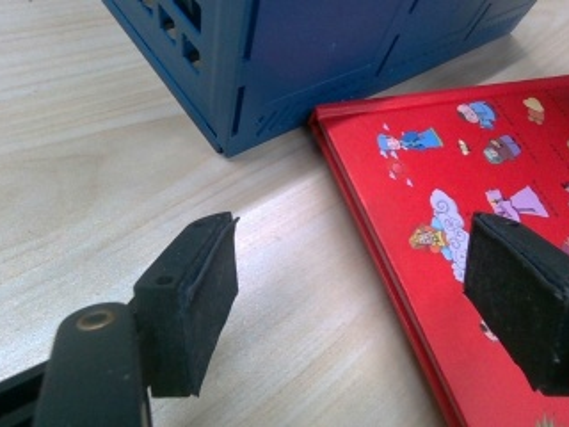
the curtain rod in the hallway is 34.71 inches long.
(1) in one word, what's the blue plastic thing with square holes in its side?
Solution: basket
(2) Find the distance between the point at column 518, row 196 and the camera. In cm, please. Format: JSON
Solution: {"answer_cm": 16.5}
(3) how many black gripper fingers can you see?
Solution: there are two black gripper fingers in view.
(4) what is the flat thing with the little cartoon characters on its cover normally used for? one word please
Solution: reading
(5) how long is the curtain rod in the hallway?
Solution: the curtain rod in the hallway is 34.71 inches long.
